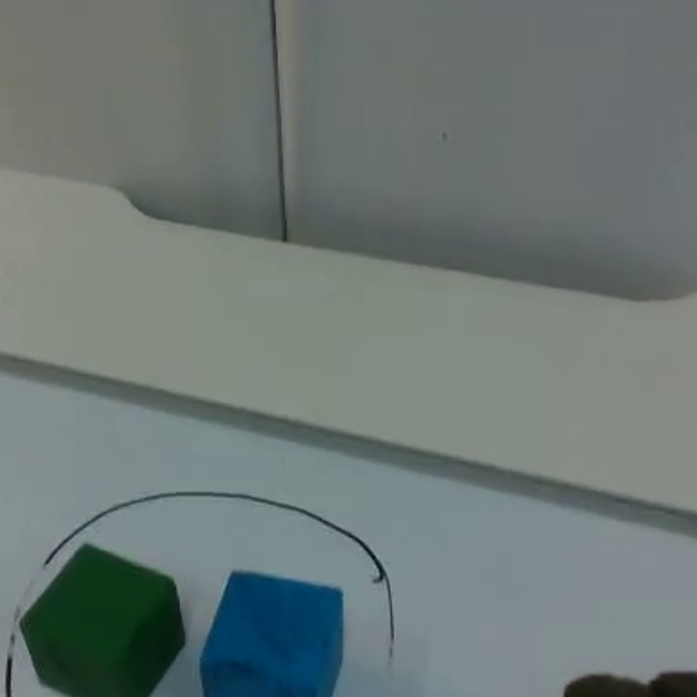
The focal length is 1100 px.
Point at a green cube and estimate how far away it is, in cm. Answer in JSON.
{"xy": [102, 630], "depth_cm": 46.2}
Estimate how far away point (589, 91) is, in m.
0.63
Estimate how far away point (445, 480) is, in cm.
57.6
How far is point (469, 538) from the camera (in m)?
0.55
